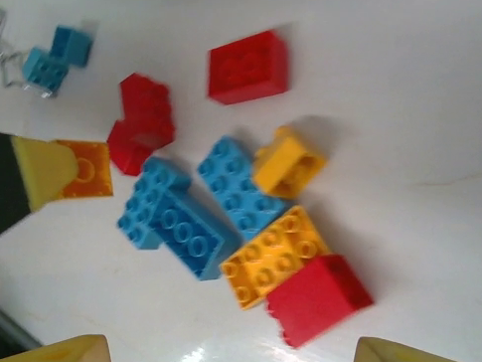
Q: how wide the yellow brick at pixel column 286, row 163 is? Answer in meters. No need to be exact.
A: 0.03 m
Q: Measured side to side, is the red lego at pixel column 324, row 292 larger than 0.016 m? Yes or no?
A: Yes
Q: What distance is the red lego at pixel column 324, row 292 from the camera at? Answer in meters. No need to be exact.
A: 0.18 m
Q: How far is the yellow brick at pixel column 286, row 163 from me, looking through this camera? Answer in meters. No need to be exact.
A: 0.20 m
